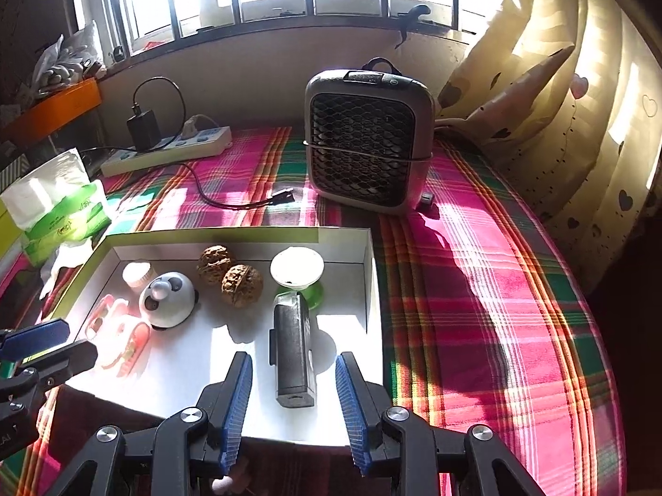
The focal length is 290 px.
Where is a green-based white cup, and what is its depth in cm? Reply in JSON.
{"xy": [298, 271], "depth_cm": 18.3}
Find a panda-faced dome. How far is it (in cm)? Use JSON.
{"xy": [167, 299], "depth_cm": 19.6}
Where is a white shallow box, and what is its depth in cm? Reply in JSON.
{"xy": [374, 296], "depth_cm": 16.8}
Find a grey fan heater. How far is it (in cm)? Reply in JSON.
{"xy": [368, 137], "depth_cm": 21.1}
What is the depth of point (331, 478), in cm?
12.9
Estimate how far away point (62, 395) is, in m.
0.17
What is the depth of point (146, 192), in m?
0.36
